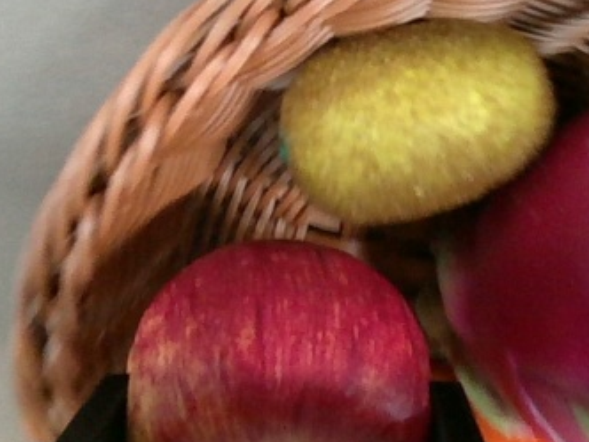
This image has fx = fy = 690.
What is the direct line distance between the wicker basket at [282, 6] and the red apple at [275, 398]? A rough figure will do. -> Around 0.08 m, point to point.
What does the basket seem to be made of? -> woven wicker
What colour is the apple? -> The apple is red with some yellowish streaks.
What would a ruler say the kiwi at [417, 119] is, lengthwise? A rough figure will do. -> It comes to about 0.07 m.
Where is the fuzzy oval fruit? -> in the basket
